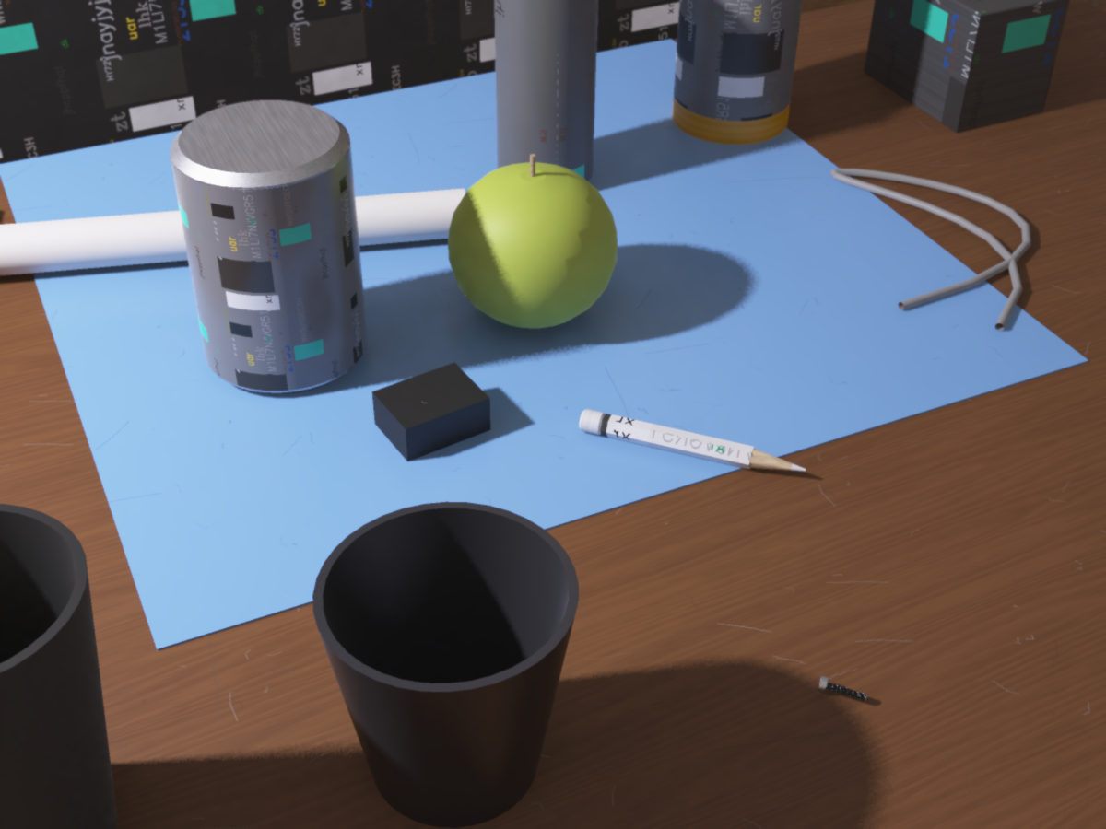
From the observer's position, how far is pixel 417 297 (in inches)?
27.22

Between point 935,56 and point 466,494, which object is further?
point 935,56

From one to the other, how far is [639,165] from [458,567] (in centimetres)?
39.4

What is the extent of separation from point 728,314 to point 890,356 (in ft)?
0.260

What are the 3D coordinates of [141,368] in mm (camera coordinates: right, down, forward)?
(-187, -21, 643)

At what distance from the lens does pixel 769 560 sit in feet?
1.802

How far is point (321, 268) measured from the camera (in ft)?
1.950

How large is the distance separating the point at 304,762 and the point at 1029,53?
0.602 metres

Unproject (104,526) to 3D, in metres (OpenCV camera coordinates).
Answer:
(-0.178, 0.044, 0.561)

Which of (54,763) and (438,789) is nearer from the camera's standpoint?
(54,763)

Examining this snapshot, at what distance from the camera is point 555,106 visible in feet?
2.405

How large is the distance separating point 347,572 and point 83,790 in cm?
9.9

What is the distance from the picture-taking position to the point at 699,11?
783 mm

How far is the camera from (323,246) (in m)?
0.590

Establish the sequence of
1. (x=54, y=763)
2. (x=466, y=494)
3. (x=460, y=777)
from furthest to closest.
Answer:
(x=466, y=494) → (x=460, y=777) → (x=54, y=763)

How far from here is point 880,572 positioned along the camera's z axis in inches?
21.44

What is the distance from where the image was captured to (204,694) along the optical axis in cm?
49.4
